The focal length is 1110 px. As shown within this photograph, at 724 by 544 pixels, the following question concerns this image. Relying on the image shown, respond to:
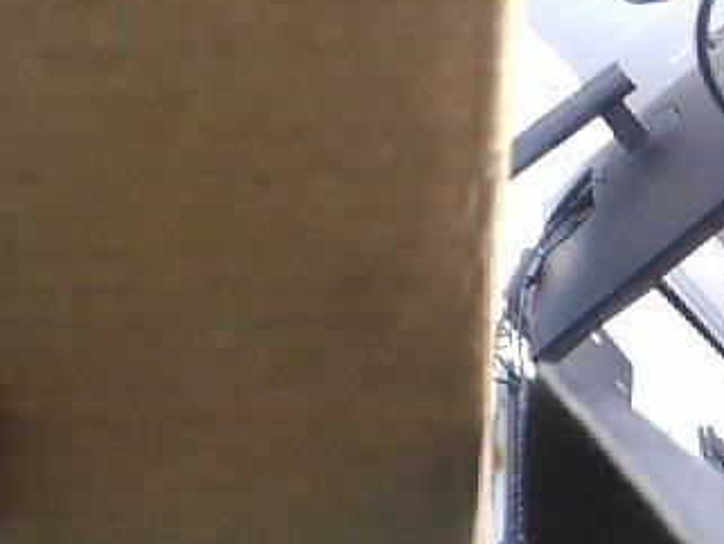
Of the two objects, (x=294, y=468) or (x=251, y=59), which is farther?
(x=294, y=468)

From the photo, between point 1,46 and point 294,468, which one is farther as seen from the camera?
point 294,468

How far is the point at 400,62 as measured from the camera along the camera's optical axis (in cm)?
9.9

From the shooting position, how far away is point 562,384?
0.375 ft

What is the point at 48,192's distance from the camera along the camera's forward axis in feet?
0.343

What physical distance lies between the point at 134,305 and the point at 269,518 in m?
0.028

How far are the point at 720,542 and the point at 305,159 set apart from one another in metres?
0.046

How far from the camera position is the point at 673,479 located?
9.7cm

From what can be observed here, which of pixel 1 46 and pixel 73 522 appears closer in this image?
pixel 1 46

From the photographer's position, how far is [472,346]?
0.112m

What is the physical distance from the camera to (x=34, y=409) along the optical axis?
116 millimetres

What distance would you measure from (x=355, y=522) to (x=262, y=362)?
21 mm

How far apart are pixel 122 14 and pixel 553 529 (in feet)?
0.212

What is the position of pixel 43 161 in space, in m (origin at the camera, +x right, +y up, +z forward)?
(-0.030, 0.010, 0.103)

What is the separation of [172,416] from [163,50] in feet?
0.129

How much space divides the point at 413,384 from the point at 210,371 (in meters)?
0.020

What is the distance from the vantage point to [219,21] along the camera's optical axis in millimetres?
97

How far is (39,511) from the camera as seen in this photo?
122mm

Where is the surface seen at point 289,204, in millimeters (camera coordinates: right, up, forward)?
(-7, 6, 105)

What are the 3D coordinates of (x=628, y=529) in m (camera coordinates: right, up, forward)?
(0.021, -0.021, 0.097)

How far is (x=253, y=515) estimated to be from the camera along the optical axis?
4.79 inches
